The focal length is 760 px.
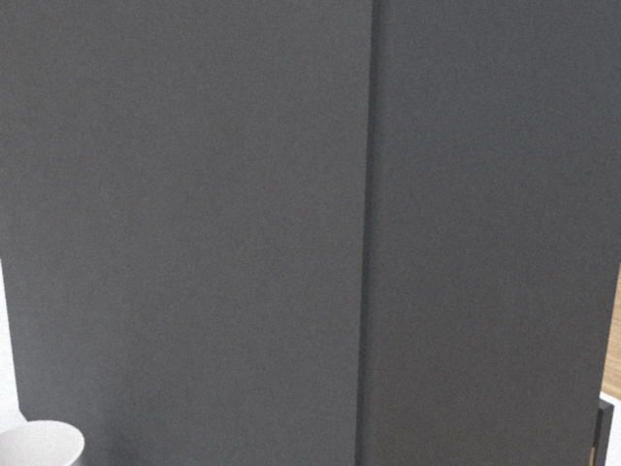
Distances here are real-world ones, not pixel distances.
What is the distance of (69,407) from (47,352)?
0.051 meters

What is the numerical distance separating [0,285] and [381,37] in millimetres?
891

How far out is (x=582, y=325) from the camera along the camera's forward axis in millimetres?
365

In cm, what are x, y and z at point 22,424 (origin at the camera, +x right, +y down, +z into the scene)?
(-20.2, 13.4, 53.6)

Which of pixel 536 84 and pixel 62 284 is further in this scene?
pixel 62 284

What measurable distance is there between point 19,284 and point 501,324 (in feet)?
1.495

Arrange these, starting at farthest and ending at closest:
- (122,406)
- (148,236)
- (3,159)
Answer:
(3,159)
(122,406)
(148,236)

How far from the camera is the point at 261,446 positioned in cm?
35.7

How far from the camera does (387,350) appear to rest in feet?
0.927

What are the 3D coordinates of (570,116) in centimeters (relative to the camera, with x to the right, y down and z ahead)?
(10.7, -4.8, 31.4)

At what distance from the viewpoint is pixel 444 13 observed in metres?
0.255

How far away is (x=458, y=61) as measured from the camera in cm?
26.5

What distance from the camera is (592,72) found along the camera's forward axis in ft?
1.034

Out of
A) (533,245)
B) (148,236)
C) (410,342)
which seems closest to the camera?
(410,342)

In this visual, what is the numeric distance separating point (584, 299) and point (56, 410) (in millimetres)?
442

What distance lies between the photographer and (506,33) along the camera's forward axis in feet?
0.906

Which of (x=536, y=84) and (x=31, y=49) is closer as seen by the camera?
(x=536, y=84)

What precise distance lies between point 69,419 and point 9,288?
144 mm

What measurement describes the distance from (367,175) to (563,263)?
0.126 meters

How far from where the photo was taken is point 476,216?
29.4cm

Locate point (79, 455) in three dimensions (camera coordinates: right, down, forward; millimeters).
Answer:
(-152, 147, 503)

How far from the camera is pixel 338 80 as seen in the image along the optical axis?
26.4cm
